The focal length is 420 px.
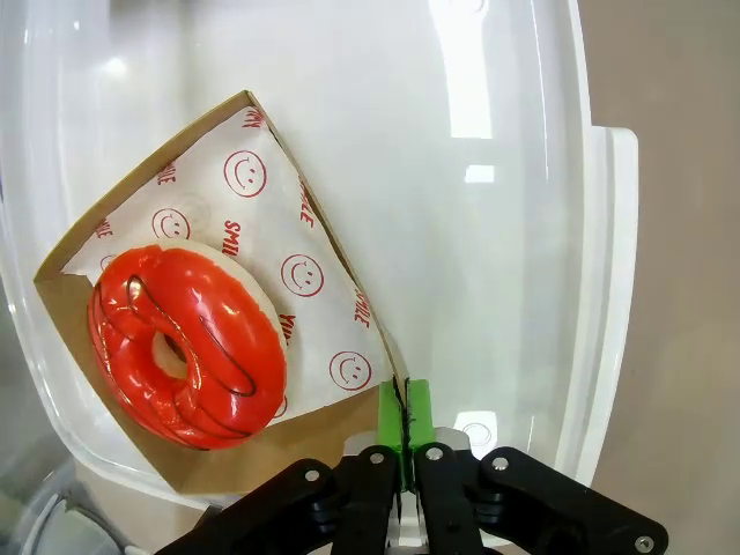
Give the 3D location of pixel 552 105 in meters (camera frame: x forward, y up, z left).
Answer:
(0.119, 0.058, -0.059)

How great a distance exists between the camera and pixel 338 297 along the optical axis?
15.4 cm

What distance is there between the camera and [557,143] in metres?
0.123

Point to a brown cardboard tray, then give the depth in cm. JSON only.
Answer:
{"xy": [318, 427], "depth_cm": 17.0}

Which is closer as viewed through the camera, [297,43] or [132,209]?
[297,43]

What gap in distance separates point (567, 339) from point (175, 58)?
7.33 inches

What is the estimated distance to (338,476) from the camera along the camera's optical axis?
97mm

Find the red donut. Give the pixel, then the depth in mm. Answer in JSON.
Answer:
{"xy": [184, 343], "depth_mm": 139}

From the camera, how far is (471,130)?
5.06 inches

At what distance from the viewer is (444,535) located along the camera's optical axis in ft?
0.233

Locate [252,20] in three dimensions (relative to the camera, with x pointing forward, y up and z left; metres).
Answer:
(0.130, 0.098, 0.043)

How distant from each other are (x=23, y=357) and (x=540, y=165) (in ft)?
0.953

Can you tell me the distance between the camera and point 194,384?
5.66 inches

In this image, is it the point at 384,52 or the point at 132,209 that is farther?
the point at 132,209

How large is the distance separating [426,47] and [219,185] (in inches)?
3.50

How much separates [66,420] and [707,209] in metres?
0.358

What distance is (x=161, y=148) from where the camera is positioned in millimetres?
138

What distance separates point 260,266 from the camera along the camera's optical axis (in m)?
0.154

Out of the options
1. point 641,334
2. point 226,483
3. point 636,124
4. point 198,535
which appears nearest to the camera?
point 198,535
